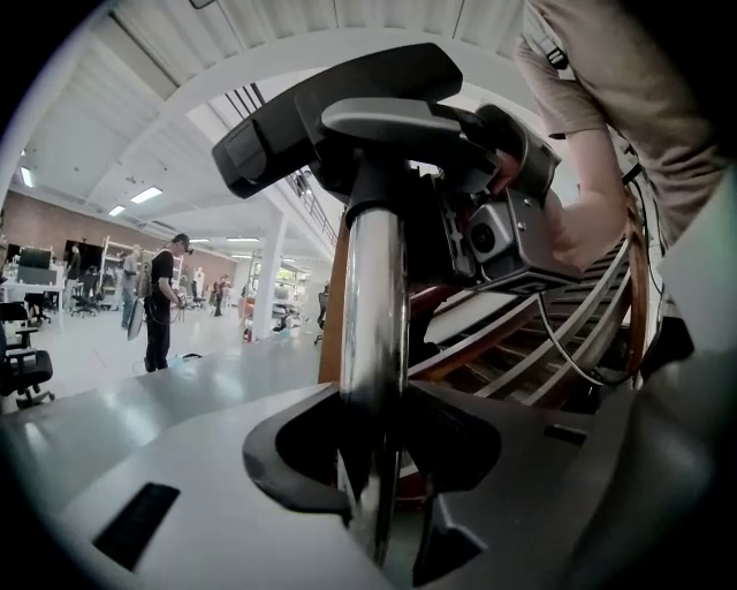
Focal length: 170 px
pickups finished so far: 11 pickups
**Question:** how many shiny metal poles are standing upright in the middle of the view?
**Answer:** there's one shiny metal pole.

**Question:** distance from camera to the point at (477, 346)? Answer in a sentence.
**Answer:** In camera coordinates, the point at (477, 346) has a depth of 17.0 in.

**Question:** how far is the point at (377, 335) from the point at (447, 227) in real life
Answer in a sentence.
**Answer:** A string stretched from the point at (447, 227) to the point at (377, 335) would measure 4.3 in.

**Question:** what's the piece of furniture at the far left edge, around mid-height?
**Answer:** a black office chair

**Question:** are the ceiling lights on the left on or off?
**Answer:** on

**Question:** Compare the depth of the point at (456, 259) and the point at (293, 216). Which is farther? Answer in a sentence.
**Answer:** Given the point at (456, 259) and the point at (293, 216), the farther one from the lens is the point at (293, 216).

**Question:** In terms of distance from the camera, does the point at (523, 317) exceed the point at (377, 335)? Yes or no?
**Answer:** Yes

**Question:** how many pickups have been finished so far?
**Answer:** 11 pickups have been finished so far.

